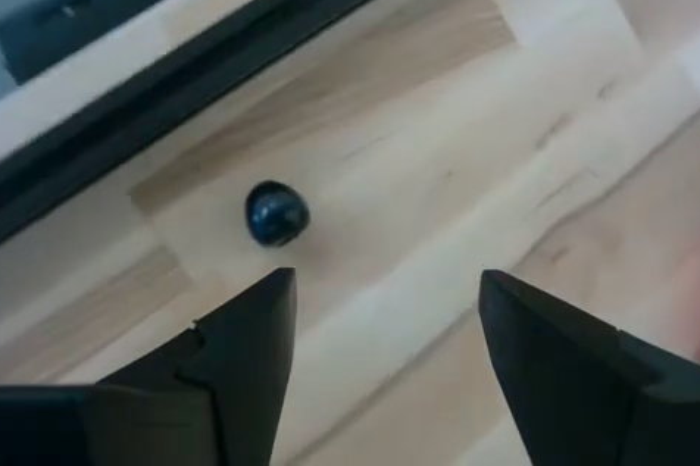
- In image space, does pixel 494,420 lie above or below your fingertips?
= below
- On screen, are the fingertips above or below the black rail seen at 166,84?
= below
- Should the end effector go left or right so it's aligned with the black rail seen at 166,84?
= left
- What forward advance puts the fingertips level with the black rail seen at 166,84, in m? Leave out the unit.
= 0.103
